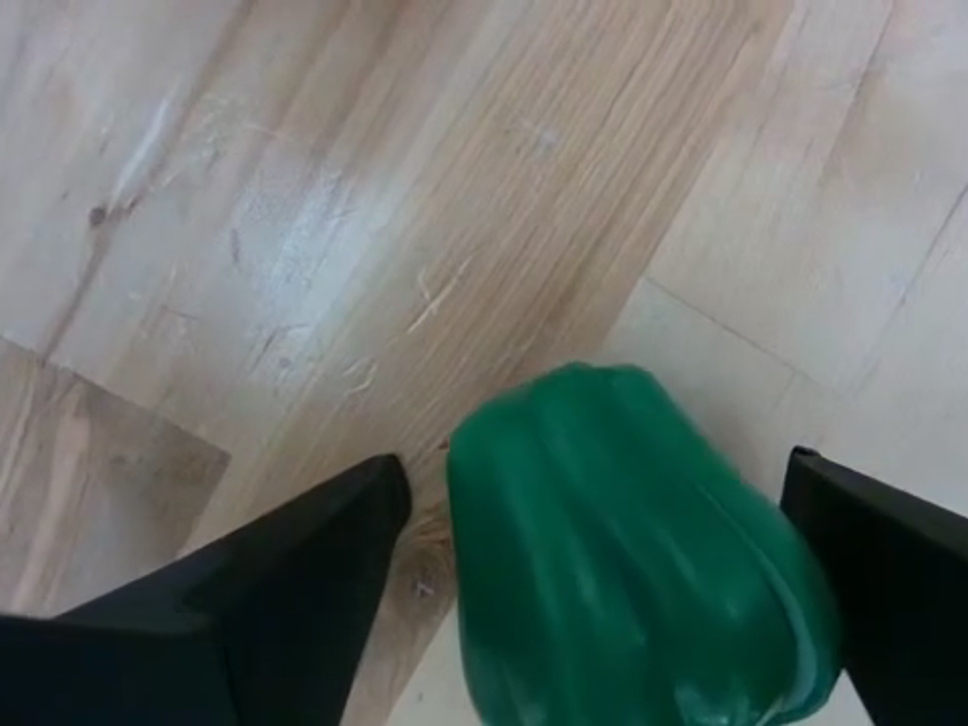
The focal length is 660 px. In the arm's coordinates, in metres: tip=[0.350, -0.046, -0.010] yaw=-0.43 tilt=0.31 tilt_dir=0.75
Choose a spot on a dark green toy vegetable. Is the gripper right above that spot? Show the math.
Dark green toy vegetable: pixel (650, 612)
Going straight down, the gripper lands at: (581, 483)
Error right in the picture ≈ 0.000 m
Error up in the picture ≈ -0.008 m
Picture right, in the arm's axes = (cos(yaw), sin(yaw)) = (cos(-0.43), sin(-0.43)) = (0.909, -0.417)
Picture up, in the arm's axes = (-sin(yaw), cos(yaw)) = (0.417, 0.909)
Move = error right × picture right + error up × picture up = 0.000 × (0.909, -0.417) + (-0.008) × (0.417, 0.909) = (-0.003, -0.007) m
Goal = tip + move = (0.350, -0.046) + (-0.003, -0.007) = (0.347, -0.053) m
Length of the move = √((-0.003)² + (-0.007)²) = 0.008 m
Lined up (within 0.02 m)? 0.008 < 0.02, so yes
